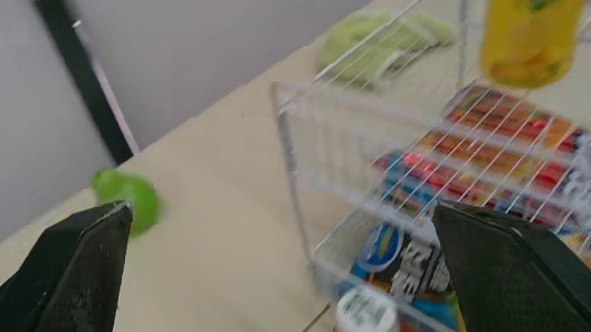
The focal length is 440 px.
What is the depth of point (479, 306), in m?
0.083
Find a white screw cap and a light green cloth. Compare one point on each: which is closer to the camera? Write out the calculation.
White screw cap: at (367, 315), depth ≈ 22.2 cm
Light green cloth: at (389, 50), depth ≈ 65.1 cm
Compare the depths: 22.2 < 65.1
Closer to the camera: white screw cap
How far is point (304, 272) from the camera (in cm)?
41.8
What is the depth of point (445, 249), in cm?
9.8
